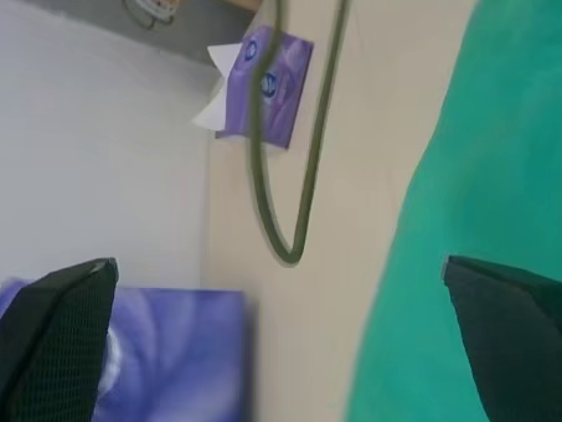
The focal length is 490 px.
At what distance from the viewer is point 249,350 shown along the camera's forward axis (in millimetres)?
493

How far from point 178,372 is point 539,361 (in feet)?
1.382

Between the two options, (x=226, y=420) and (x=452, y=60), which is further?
(x=226, y=420)

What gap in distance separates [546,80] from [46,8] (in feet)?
2.781

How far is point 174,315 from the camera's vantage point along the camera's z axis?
47.8 cm

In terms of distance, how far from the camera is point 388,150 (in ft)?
1.162

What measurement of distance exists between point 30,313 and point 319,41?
50.2cm

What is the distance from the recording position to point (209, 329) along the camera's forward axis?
47.2 centimetres

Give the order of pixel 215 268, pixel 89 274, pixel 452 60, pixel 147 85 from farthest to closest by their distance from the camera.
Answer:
1. pixel 147 85
2. pixel 215 268
3. pixel 452 60
4. pixel 89 274

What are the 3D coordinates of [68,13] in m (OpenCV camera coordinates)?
(-0.371, -0.348, 0.834)

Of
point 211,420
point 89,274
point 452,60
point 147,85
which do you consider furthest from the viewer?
point 147,85

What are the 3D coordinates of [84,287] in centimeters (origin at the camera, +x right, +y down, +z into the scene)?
(-3.4, 1.3, 8.3)

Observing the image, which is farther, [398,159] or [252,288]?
[252,288]

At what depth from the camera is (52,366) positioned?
2.66 inches

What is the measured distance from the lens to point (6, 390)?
2.24 inches

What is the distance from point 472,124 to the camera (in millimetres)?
269

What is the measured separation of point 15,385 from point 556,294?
0.080m

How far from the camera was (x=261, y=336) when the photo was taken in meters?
0.486

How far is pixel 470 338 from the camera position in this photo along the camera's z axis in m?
0.098

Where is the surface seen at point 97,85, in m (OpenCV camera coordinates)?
(-0.305, -0.210, 0.795)

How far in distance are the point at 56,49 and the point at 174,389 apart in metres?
0.631

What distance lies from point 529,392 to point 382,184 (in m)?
0.279

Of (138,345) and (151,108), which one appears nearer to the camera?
(138,345)
